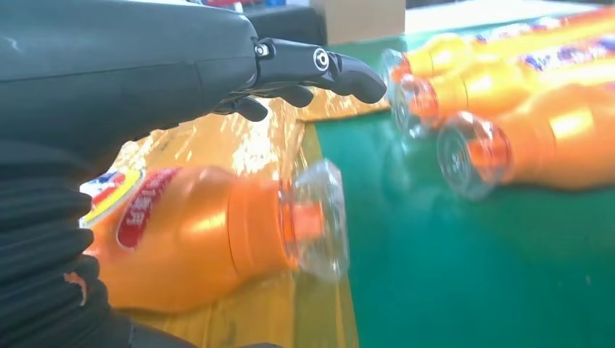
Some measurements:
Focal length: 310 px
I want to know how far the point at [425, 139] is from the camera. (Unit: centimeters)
Depth: 31.4cm.
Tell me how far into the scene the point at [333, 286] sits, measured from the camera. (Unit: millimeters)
Somewhere near 196mm.
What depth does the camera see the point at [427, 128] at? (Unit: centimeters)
31.0cm from the camera.
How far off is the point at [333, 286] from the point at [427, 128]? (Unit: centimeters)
~19.3cm
